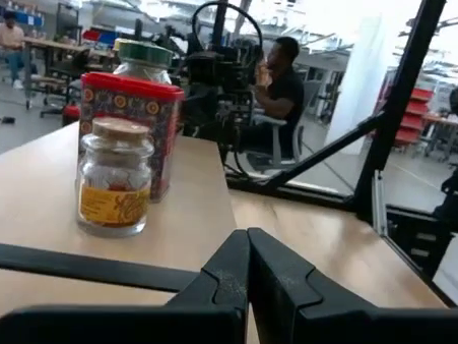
(1) Give your best guess for how wide the jar at (x=113, y=191) is. Measure in mm. Reply in plain English.
Solution: 40 millimeters or so.
(2) What is the true length of the jar at (x=113, y=191), not its size in pixels? Measure in mm. Reply in plain English.
Solution: About 65 millimeters, I think.
